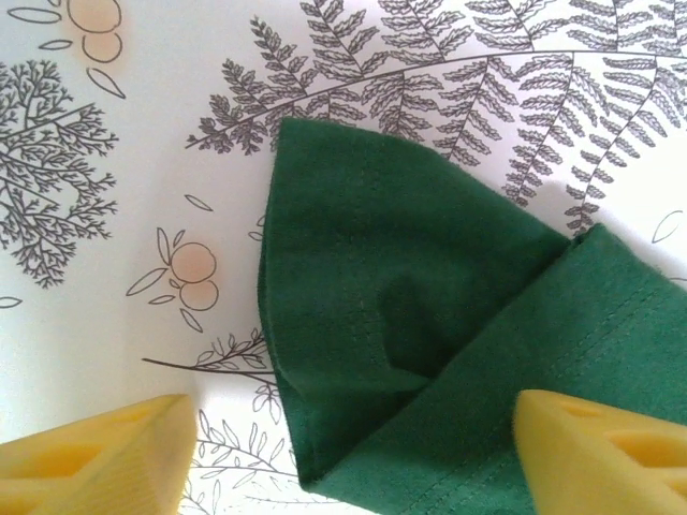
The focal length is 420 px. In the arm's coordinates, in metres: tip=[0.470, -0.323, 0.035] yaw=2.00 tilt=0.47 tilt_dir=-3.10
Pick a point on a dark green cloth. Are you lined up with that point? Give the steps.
Dark green cloth: pixel (421, 300)
Where the gripper would land: (351, 403)
Gap right in the image: about 0.018 m
Gap up in the image: about 0.023 m
Image right, in the arm's axes = (cos(yaw), sin(yaw)) = (cos(2.00), sin(2.00)) = (-0.416, 0.909)
Image up, in the arm's axes = (-sin(yaw), cos(yaw)) = (-0.909, -0.416)
Move = gap right * image right + gap up * image up = 0.018 * (-0.416, 0.909) + 0.023 * (-0.909, -0.416) = (-0.028, 0.007) m
Target = tip + move = (0.470, -0.323) + (-0.028, 0.007) = (0.442, -0.316) m
Length of the move = sqrt((-0.028)^2 + 0.007^2) = 0.029 m
Lined up (within 0.02 m)? 0.029 >= 0.02, so no
